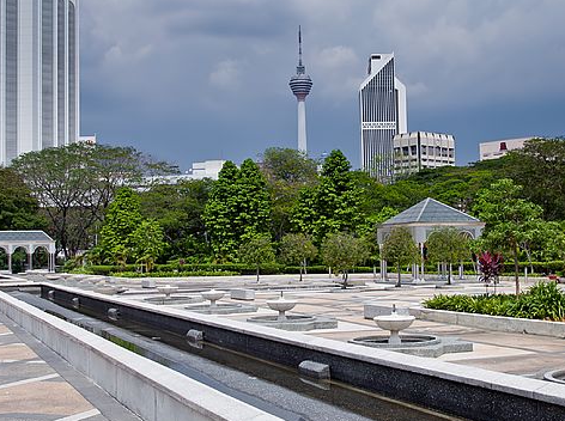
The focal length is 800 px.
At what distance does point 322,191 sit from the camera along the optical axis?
48.8 m

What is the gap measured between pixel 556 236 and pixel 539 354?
1241cm

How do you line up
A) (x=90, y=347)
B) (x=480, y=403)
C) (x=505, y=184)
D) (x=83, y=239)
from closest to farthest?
1. (x=480, y=403)
2. (x=90, y=347)
3. (x=505, y=184)
4. (x=83, y=239)

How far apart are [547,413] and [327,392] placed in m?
3.13

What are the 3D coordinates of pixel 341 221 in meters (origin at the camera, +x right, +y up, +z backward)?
(3.57, -0.69, -47.82)

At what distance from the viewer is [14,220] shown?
2513 inches

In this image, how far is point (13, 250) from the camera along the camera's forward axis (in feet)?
191

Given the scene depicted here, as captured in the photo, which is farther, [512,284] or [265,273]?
[265,273]

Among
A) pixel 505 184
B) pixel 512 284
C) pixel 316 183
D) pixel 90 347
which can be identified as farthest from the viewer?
pixel 316 183

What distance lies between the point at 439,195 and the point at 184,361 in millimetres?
50592

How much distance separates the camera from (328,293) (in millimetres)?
29211

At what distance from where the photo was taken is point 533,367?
10.1m

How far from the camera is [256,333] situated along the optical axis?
1290 cm

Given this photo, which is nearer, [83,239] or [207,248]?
[207,248]

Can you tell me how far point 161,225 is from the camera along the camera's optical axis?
57356 mm

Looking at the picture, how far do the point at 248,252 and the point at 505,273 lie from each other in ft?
43.2

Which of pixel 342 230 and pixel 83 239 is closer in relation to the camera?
pixel 342 230

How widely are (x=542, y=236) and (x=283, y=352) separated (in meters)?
12.9

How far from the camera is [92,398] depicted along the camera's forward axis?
8082mm

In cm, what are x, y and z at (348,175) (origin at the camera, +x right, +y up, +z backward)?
(411, 216, -4911)

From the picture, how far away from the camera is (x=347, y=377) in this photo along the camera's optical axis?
1000 centimetres

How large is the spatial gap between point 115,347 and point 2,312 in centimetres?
1234

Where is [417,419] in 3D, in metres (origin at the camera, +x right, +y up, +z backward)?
(1.34, -2.08, -7.82)
